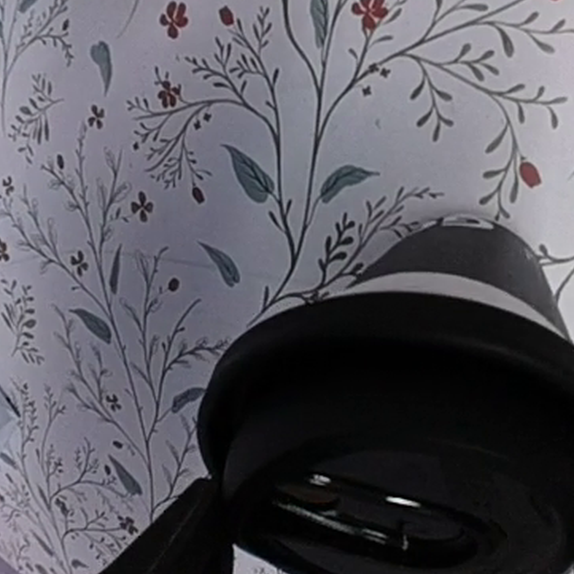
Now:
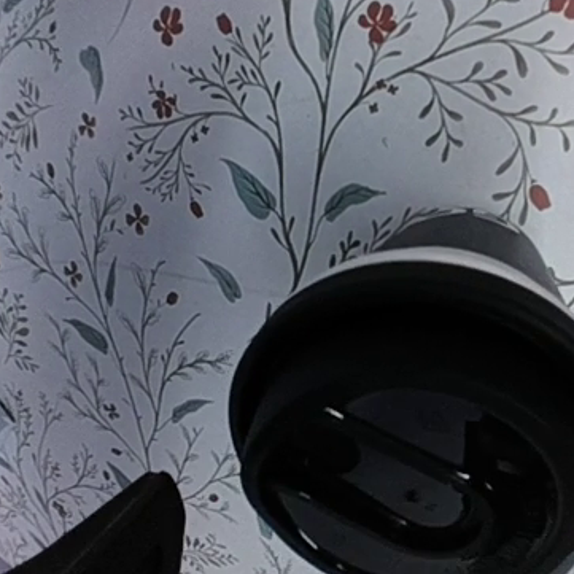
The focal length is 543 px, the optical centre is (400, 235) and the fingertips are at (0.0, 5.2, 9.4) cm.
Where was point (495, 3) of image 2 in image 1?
out of view
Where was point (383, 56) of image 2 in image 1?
[376, 41]
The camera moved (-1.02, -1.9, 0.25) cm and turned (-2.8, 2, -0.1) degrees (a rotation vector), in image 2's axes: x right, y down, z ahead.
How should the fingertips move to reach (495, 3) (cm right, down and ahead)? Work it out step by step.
Match in image 1: out of view, so can't triangulate
Estimated depth ≈ 18.7 cm
Right of the camera ≈ 3.5 cm
Down from the camera ≈ -8.6 cm
Offset = (right, down, depth) − fingertips = (3.5, -8.6, 18.7) − (0.0, 5.2, 9.4) = (3.5, -13.8, 9.3) cm
Between the fingers? no
